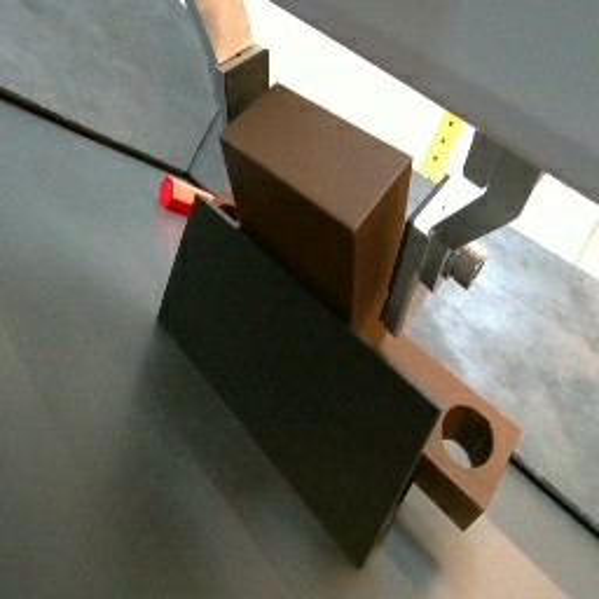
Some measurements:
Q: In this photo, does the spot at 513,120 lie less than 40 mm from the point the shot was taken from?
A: no
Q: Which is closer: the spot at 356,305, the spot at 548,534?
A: spot at 356,305
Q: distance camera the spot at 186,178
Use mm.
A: 502
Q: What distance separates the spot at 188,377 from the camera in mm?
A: 151
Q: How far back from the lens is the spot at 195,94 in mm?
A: 522
